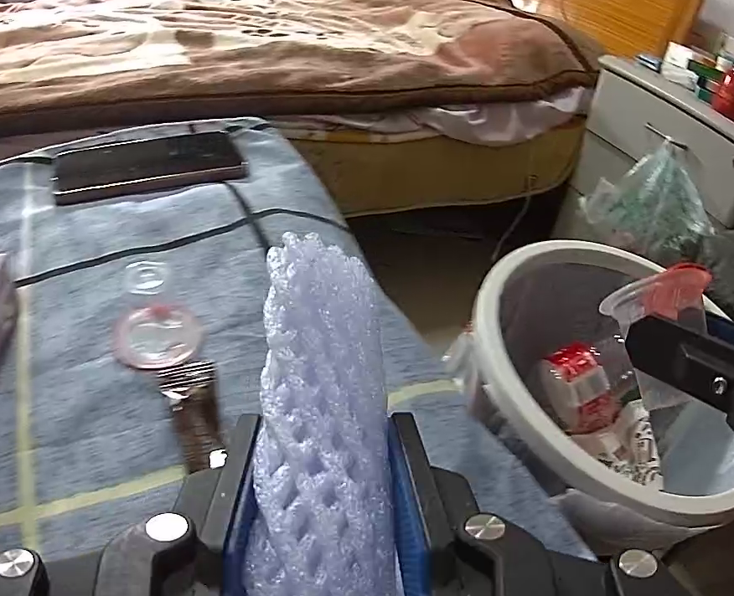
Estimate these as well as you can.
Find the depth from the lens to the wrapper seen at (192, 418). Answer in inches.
Estimated at 8.3 inches.
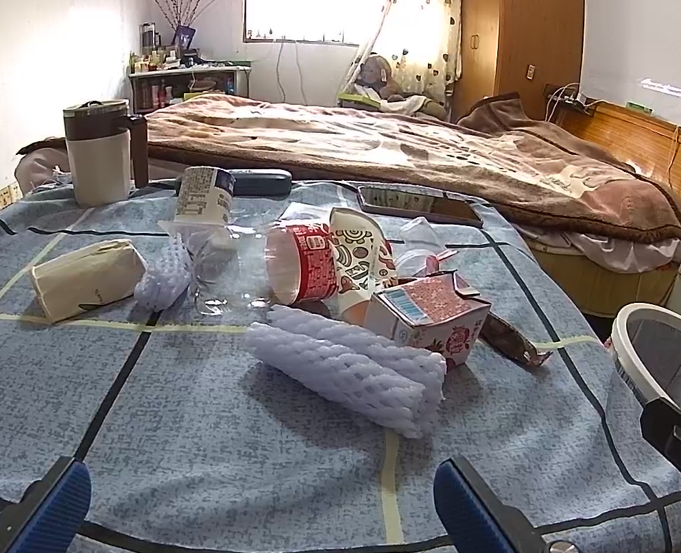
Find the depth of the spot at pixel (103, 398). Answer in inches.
Estimated at 7.9 inches.
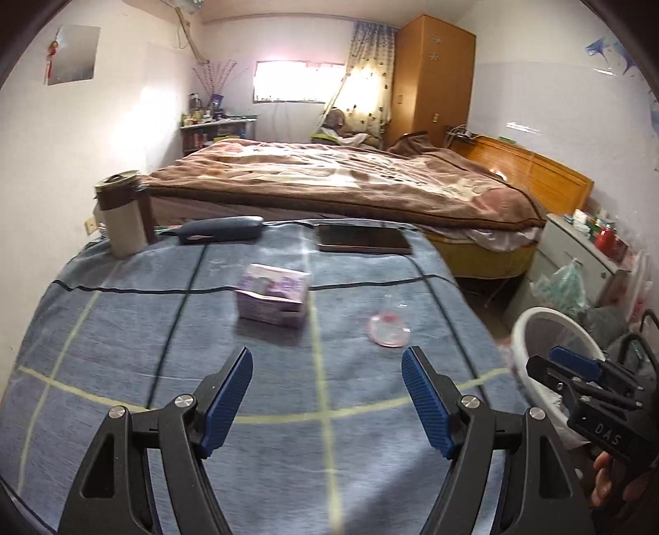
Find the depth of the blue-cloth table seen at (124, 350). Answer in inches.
Estimated at 7.8 inches.
